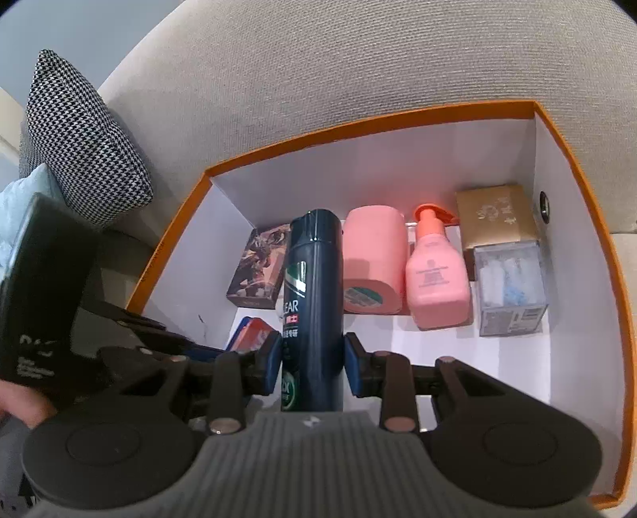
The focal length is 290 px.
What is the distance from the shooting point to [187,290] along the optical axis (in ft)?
0.832

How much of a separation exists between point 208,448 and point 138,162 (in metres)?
0.357

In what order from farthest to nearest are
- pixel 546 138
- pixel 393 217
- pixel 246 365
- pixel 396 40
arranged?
pixel 393 217, pixel 396 40, pixel 546 138, pixel 246 365

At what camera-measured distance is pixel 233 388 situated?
0.242ft

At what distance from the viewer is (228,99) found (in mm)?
233

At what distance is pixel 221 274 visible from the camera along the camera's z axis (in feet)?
0.958

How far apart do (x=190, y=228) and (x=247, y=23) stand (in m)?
0.189

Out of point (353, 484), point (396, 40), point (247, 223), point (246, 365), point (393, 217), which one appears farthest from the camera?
point (247, 223)

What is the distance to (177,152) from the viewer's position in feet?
0.970

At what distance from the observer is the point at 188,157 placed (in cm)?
29.5

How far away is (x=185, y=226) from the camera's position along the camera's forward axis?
0.254 m

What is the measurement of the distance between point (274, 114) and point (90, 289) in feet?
1.502

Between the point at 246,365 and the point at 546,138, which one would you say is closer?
the point at 246,365

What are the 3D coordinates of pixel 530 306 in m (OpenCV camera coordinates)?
(0.128, 0.022, 0.147)

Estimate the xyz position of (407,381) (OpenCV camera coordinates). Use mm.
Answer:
(26, 32, 80)

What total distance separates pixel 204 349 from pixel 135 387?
14.3 centimetres

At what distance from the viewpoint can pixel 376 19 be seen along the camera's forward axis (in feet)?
0.499

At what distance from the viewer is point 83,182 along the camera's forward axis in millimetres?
278

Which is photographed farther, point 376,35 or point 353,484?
point 376,35

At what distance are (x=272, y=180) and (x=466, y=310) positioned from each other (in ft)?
0.640

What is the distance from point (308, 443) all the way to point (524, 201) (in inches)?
8.56

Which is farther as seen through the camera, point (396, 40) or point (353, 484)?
point (396, 40)

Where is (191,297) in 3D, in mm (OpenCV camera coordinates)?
(-112, 25, 258)
